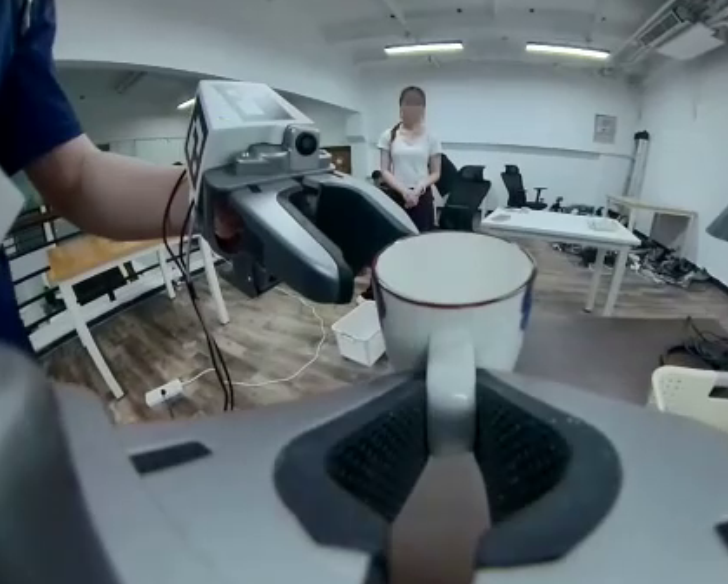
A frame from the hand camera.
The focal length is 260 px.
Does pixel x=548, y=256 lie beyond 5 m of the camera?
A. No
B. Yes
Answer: A
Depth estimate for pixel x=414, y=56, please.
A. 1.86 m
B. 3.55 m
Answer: B
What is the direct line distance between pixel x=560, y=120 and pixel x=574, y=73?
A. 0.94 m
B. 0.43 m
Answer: A
